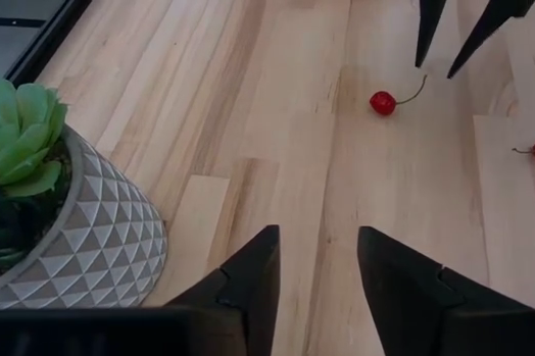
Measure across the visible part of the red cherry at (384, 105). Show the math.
True size ≈ 2.7 cm
Edge pixels: (374, 94), (392, 113)
Apparent size = √((392 - 374)² + (113 - 94)²) = 26 px
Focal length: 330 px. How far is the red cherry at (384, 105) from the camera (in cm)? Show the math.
Distance = focal length × true size / apparent size = 330 × 2.7 / 26 = 34.3 cm
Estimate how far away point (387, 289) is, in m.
0.08
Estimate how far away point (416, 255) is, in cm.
8.2
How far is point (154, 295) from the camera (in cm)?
27.7
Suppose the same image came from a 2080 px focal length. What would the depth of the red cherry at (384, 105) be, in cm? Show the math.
Distance = focal length × true size / apparent size = 2080 × 2.7 / 26 = 216.0 cm
